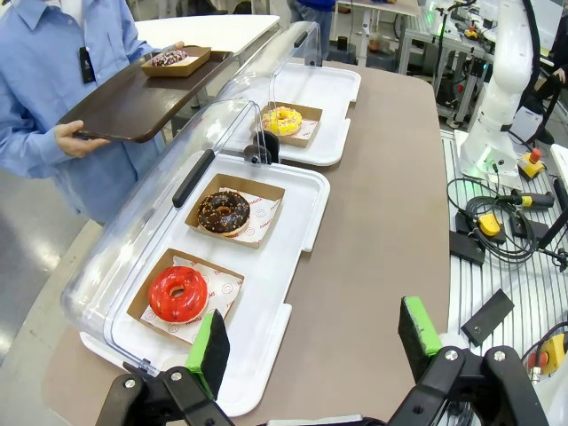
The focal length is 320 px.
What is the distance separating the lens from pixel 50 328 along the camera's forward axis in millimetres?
1180

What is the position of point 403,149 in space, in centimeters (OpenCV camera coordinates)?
(28.0, -15.8, 70.5)

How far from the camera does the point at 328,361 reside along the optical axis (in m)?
0.420

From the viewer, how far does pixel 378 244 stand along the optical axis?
0.543m

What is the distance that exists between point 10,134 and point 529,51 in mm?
1142

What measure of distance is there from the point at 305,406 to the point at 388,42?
298.6cm

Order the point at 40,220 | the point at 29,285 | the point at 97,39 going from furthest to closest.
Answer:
the point at 40,220
the point at 29,285
the point at 97,39

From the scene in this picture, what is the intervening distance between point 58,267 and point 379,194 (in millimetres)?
1614

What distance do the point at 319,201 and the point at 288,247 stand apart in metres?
0.105

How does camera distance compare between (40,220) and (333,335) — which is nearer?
(333,335)

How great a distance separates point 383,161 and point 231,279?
1.371ft

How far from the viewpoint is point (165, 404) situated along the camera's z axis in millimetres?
87

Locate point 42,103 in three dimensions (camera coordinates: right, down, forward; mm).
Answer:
(-457, -216, 460)

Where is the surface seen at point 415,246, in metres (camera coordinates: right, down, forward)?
(0.236, 0.051, 0.540)

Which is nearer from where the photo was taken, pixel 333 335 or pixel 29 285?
pixel 333 335

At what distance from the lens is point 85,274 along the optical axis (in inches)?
12.08

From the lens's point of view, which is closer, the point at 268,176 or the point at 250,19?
the point at 268,176

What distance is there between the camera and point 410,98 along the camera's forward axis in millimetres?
859

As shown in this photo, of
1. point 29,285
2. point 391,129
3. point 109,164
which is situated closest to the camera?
point 109,164

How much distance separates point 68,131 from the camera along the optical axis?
0.439 meters

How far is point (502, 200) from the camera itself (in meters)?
0.770

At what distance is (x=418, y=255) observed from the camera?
0.529 meters

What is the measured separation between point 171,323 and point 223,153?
1.225 feet
